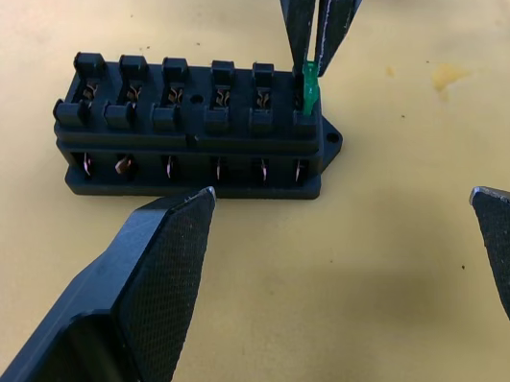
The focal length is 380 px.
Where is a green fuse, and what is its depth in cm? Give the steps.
Position in the image: (310, 69)
Opposite edges: (311, 61), (311, 112)
Size in pixels = 112 - 61 = 51 px
Actual size: about 1.7 cm
Distance = focal length * actual size / size in pixels = 380 * 1.7 / 51 = 12.7 cm
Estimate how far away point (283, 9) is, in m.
0.117
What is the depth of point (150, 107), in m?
0.128
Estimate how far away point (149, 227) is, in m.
0.070
